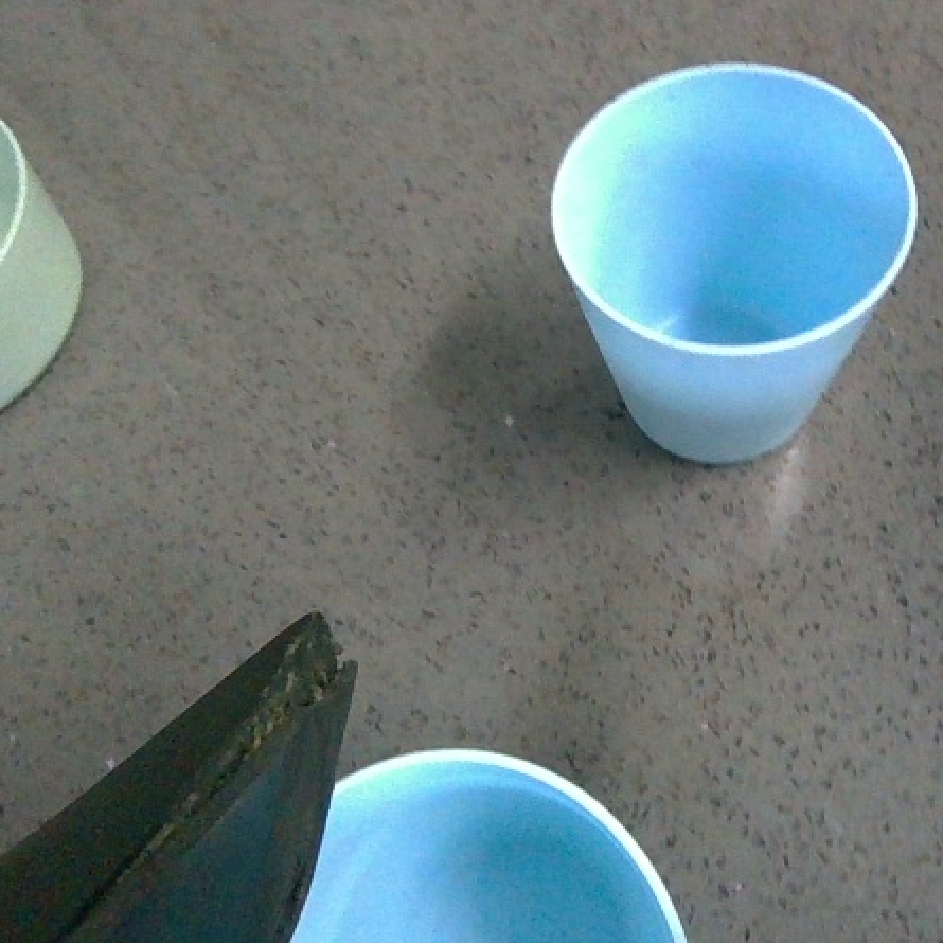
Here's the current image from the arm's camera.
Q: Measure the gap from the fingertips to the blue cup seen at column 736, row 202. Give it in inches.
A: 6 in
